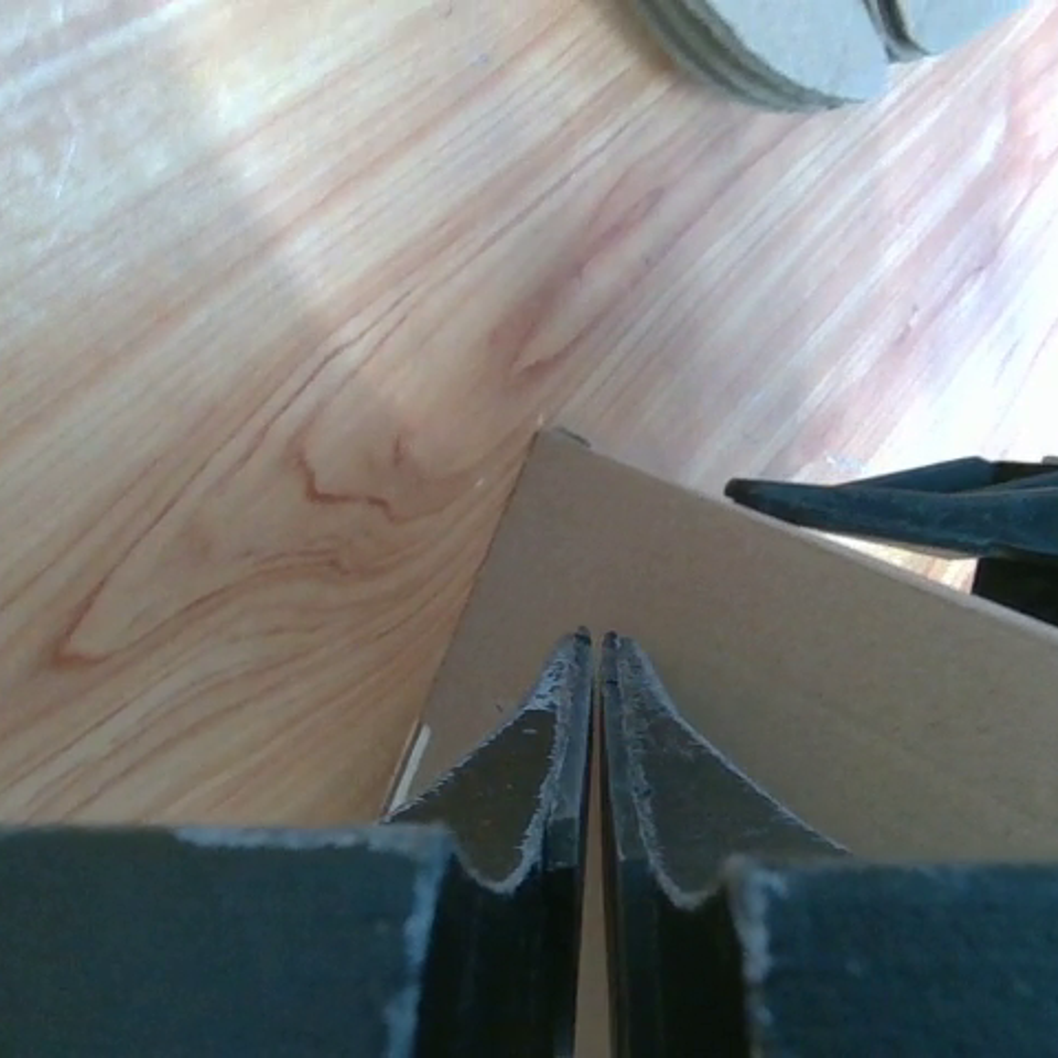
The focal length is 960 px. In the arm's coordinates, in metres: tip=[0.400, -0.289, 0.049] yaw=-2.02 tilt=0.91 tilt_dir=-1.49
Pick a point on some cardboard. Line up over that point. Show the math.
Cardboard: at (962, 737)
Spot straight below the gripper: (596, 649)
Offset right in the image ~ 0.006 m
Offset up in the image ~ 0.008 m, after correcting for the viewing angle (in raw pixels, the point is below the landing spot)
Image right, in the arm's axes = (cos(yaw), sin(yaw)) = (cos(-2.02), sin(-2.02)) = (-0.434, -0.901)
Image up, in the arm's axes = (-sin(yaw), cos(yaw)) = (0.901, -0.434)
Move = offset right * image right + offset up * image up = 0.006 * (-0.434, -0.901) + 0.008 * (0.901, -0.434) = (0.005, -0.009) m
New position = tip + move = (0.400, -0.289) + (0.005, -0.009) = (0.405, -0.298) m
Distance to move = sqrt(0.005**2 + (-0.009)**2) = 0.010 m
Lined up to begin with (within 0.02 m)? 0.010 < 0.02, so yes
